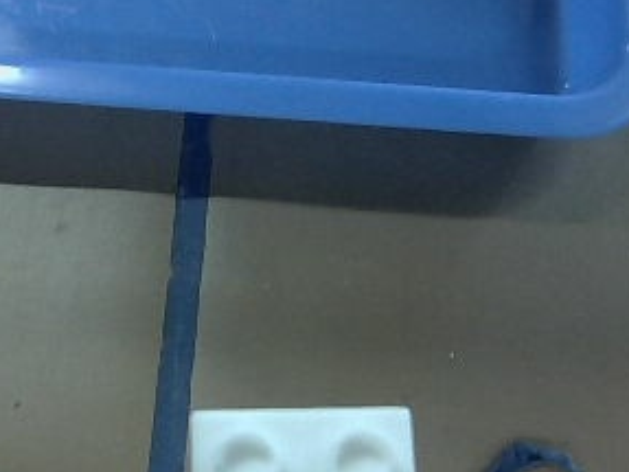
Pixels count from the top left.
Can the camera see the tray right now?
yes

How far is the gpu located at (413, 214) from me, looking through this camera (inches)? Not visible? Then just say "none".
none

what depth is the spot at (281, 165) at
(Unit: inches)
It's 12.8 inches away.

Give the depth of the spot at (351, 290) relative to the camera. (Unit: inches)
Roughly 12.3 inches from the viewpoint.

